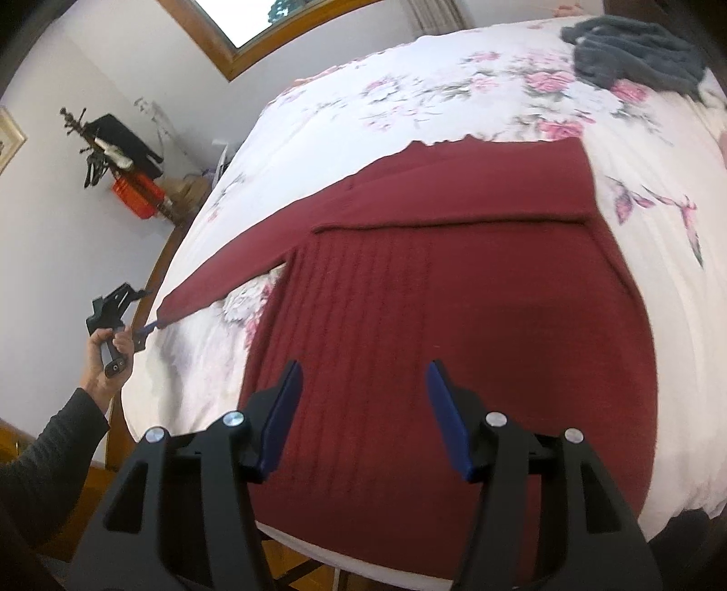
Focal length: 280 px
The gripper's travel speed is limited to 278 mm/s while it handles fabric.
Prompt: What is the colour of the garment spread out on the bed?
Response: The garment is dark red.

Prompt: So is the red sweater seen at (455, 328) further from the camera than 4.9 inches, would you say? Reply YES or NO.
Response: YES

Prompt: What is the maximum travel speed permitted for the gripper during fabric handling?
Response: The maximum permitted travel speed is 278 mm/s.

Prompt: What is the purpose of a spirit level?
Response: A spirit level is used to check whether a surface is horizontal or vertical.

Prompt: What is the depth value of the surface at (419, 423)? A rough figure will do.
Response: 9 inches

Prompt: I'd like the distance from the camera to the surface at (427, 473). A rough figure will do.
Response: 8 inches

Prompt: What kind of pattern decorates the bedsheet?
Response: A floral pattern

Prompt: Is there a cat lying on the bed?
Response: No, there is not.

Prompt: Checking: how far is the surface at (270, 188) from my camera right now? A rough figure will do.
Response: 25 inches

